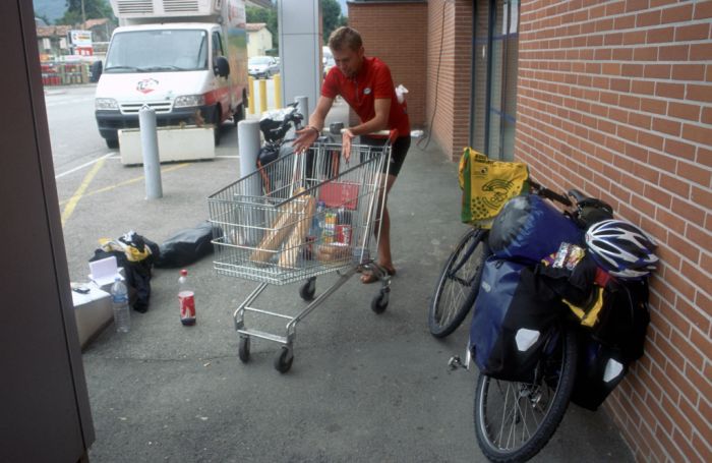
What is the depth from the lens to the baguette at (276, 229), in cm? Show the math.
Opposite edges: (296, 205), (254, 262)
True size across the line of sight ≈ 43.4 cm
Size in pixels = √((296 − 254)² + (262 − 205)²) = 71 px
Focal length ≈ 660 px
Distance from the camera = focal length × true size / size in pixels = 660 × 43.4 / 71 = 403.4 cm
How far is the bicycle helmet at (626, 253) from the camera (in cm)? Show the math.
Opposite edges: (586, 248), (657, 248)
True size across the line of sight ≈ 31.7 cm
Size in pixels = 657 − 586 = 71 px
Distance from the camera = focal length × true size / size in pixels = 660 × 31.7 / 71 = 294.7 cm
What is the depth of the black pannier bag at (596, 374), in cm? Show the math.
Opposite edges: (603, 344), (590, 411)
True size across the line of sight ≈ 31.8 cm
Size in pixels = √((603 − 590)² + (411 − 344)²) = 68 px
Distance from the camera = focal length × true size / size in pixels = 660 × 31.8 / 68 = 308.6 cm
